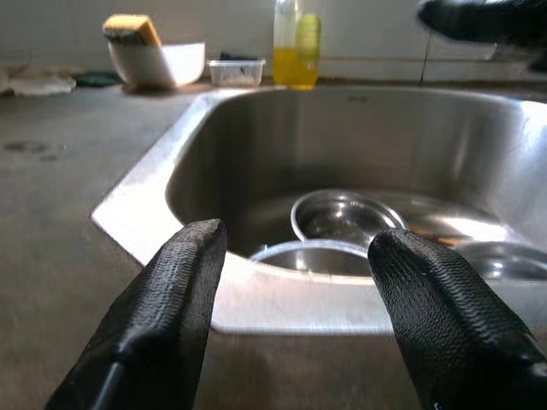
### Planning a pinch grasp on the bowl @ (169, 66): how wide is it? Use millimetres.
52 mm

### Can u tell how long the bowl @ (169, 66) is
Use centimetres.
12.1 cm

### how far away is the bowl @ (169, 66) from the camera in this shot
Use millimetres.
461 mm

